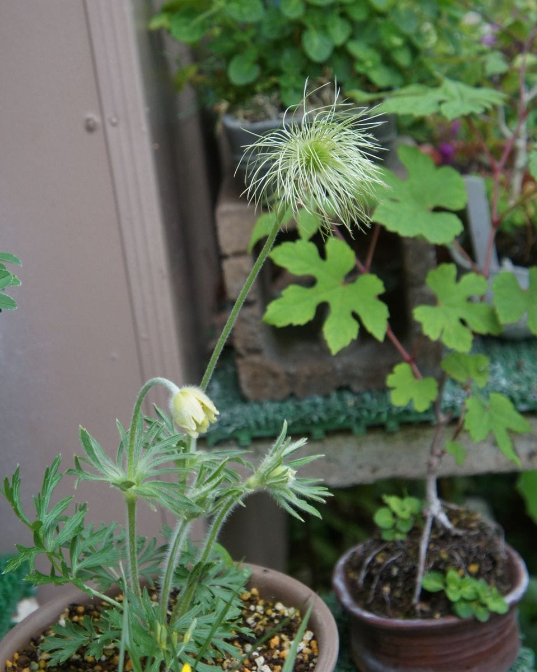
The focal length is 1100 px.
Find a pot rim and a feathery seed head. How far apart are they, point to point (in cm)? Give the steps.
Pot rim: at (422, 621), depth ≈ 60.6 cm
Feathery seed head: at (317, 164), depth ≈ 46.3 cm
Difference in the image plane ≈ 23.9 cm
Depth difference = 60.6 − 46.3 = 14.3 cm
Straight-line distance = √(difference in the image plane² + depth difference²) = √(23.9² + 14.3²) = 27.9 cm
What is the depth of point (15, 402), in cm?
58.4
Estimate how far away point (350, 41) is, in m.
0.684
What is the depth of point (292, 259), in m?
0.614
